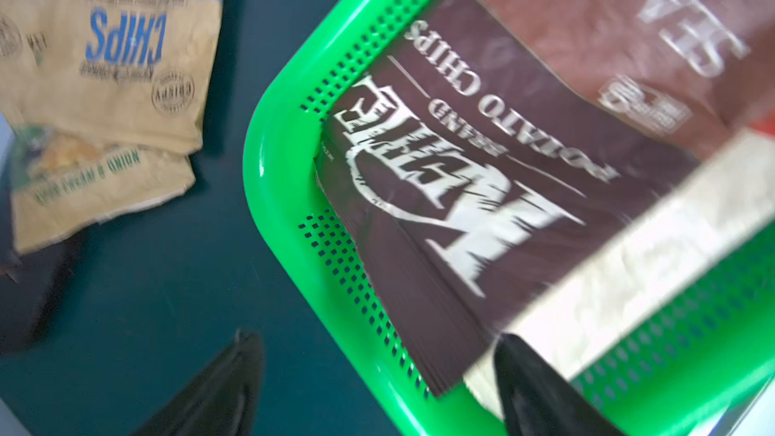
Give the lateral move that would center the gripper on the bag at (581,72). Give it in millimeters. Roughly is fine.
104 millimetres right

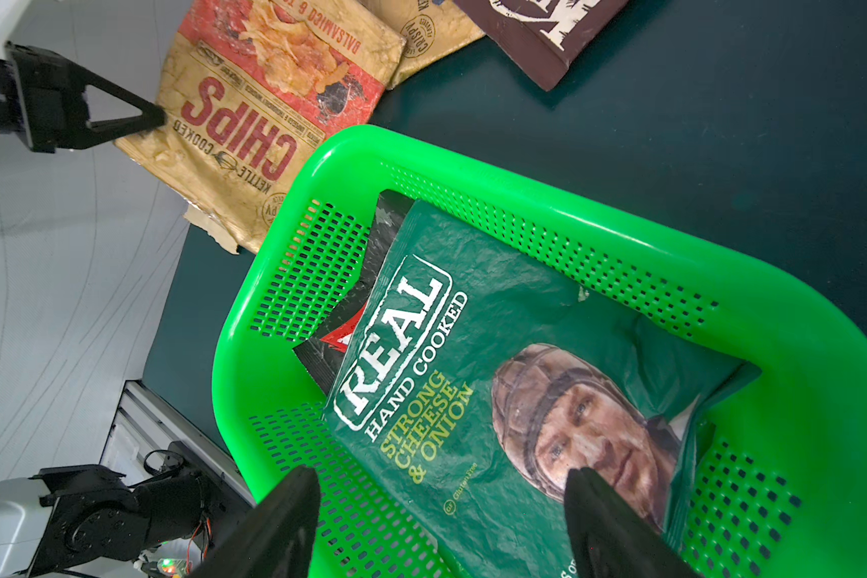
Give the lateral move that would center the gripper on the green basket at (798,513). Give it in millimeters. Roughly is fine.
136 millimetres right

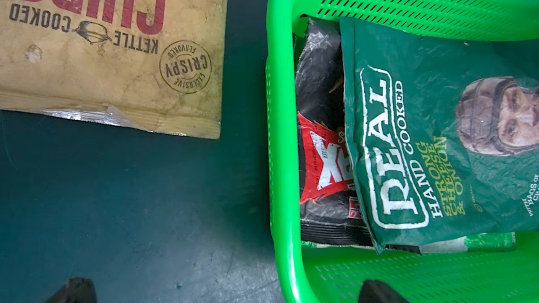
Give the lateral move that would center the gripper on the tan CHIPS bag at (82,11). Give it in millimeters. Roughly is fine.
114 millimetres left

